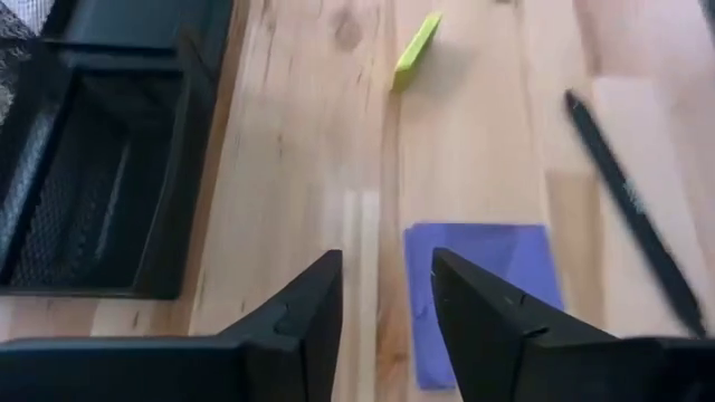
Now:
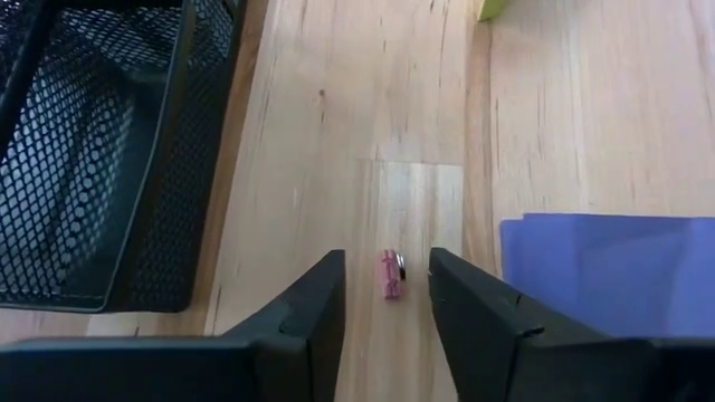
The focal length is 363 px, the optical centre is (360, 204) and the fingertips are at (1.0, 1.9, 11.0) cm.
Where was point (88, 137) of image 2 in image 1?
[94, 172]
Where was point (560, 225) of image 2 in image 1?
[439, 230]
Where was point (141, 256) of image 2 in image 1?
[157, 254]
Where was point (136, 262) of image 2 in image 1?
[153, 259]
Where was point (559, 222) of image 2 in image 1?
[438, 228]
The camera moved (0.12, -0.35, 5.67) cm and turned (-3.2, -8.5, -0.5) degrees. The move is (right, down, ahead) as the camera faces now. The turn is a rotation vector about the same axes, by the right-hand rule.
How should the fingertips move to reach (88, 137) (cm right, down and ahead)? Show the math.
In image 1: (94, 172)
Lens distortion: small
Without the rotation = (94, 172) rotated by (3.2, 8.5, 0.5) degrees = (168, 153)
Parallax in x = 168 - 88 = 80 px
Pixels from centre = 168 - 360 = -192 px
Depth = (focal length · move right - pixels from centre · move ahead) / parallax = (363 · 0.12 - (-192) · 5.67) / 80 = (43.56 - (-1088.64)) / 80 = 1132.2 / 80 = 14.2 cm
Right of the camera = (x - centre x) · depth / focal length = (88 - 360) · 14.2 / 363 = -10.6 cm
Down from the camera = (y - centre y) · depth / focal length = (137 - 204) · 14.2 / 363 = -2.6 cm
From the fingertips = (right, down, depth) - fingertips = (-10.6, -2.6, 14.2) - (1.0, 1.9, 11.0) = (-11.6, -4.5, 3.2) cm
Between the fingers? no
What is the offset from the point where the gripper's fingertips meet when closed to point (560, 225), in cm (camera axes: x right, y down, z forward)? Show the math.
In image 1: (439, 230)
Lens distortion: small
Without the rotation = (439, 230) rotated by (3.2, 8.5, 0.5) degrees = (497, 211)
Parallax in x = 497 - 560 = -63 px
Pixels from centre = 497 - 360 = 137 px
Depth = (focal length · move right - pixels from centre · move ahead) / parallax = (363 · 0.12 - 137 · 5.67) / (-63) = (43.56 - 776.79) / (-63) = -733.23 / (-63) = 11.6 cm
Right of the camera = (x - centre x) · depth / focal length = (560 - 360) · 11.6 / 363 = 6.4 cm
Down from the camera = (y - centre y) · depth / focal length = (225 - 204) · 11.6 / 363 = 0.7 cm
From the fingertips = (right, down, depth) - fingertips = (6.4, 0.7, 11.6) - (1.0, 1.9, 11.0) = (5.4, -1.2, 0.6) cm
Between the fingers? no
